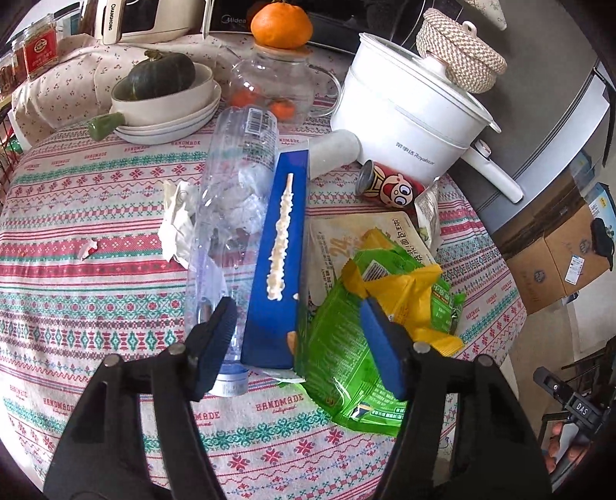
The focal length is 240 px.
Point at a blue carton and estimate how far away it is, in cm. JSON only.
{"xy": [280, 246], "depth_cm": 12.5}
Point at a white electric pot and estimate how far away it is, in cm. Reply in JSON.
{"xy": [407, 112], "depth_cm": 22.9}
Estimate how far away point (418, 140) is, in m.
0.251
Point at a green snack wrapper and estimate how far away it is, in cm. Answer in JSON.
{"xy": [339, 353], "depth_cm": 18.9}
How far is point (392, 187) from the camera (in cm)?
27.1
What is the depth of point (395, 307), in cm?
17.7
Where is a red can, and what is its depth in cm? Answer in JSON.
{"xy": [389, 184], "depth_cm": 27.0}
